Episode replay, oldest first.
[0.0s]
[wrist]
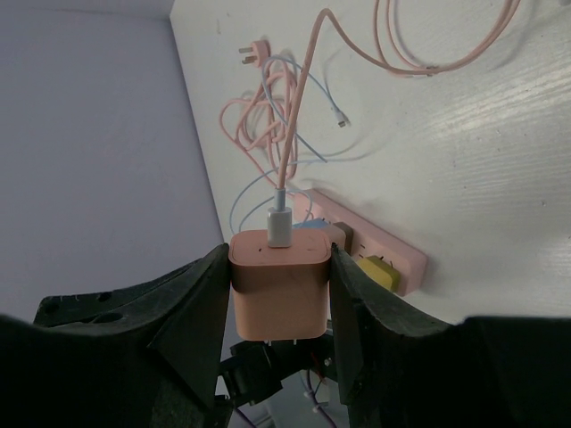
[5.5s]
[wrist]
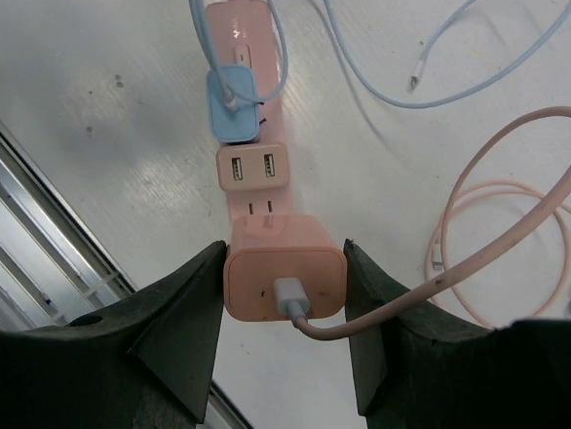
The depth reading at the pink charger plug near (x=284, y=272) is 5.1 in.
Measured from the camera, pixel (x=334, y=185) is 11.4 in away.
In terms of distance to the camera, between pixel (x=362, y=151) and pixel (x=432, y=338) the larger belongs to pixel (x=362, y=151).
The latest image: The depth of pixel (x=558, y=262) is 12.0 in.
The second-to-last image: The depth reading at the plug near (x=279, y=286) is 5.6 in.
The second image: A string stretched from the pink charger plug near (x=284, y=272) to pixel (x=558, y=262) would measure 11.2 in.
